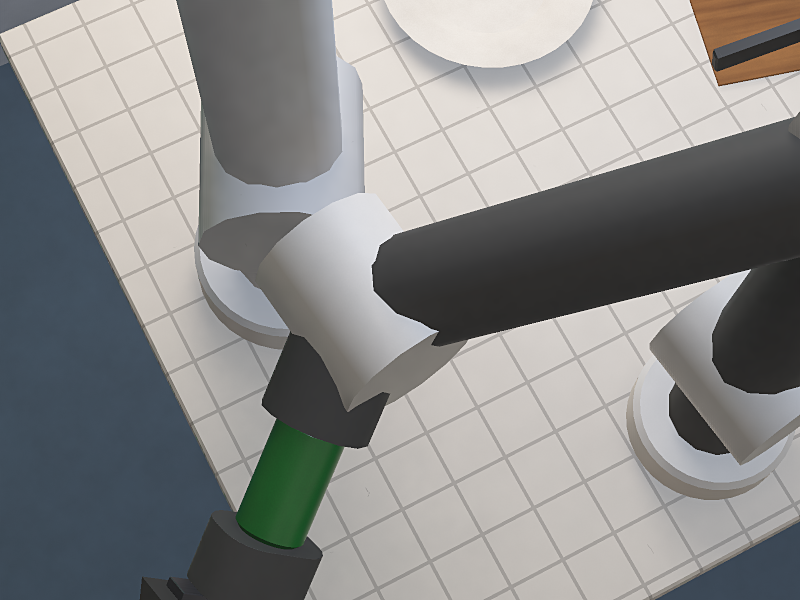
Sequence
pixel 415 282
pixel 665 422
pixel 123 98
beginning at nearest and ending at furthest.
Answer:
1. pixel 415 282
2. pixel 665 422
3. pixel 123 98

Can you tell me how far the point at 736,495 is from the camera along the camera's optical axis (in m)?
1.047

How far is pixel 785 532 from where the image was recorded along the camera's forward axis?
1.665 meters

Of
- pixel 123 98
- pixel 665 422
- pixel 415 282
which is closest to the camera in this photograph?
pixel 415 282

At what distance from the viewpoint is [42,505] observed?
1.650 meters

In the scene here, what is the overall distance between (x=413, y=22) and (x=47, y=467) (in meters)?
0.737

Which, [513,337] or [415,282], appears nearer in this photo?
[415,282]

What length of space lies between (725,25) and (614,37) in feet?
0.272

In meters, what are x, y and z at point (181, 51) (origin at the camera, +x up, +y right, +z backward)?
(0.180, -0.158, -1.156)

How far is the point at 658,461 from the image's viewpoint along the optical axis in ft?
3.368

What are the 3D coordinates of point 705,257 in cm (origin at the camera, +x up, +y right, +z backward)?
(2.0, 14.1, -73.4)

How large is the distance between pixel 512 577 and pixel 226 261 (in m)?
0.279

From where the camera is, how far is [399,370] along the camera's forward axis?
82.7cm

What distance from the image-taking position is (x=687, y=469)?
102.2 cm

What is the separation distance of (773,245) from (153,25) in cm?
58.9

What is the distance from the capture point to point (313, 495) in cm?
85.5

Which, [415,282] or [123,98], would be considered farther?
[123,98]

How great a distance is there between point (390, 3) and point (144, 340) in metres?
0.672

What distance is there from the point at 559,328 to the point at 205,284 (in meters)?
0.242

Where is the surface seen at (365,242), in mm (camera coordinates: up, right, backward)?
(30, -18, -823)

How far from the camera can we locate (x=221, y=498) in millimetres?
1659

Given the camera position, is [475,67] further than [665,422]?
Yes

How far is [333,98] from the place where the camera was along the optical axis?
0.847 metres
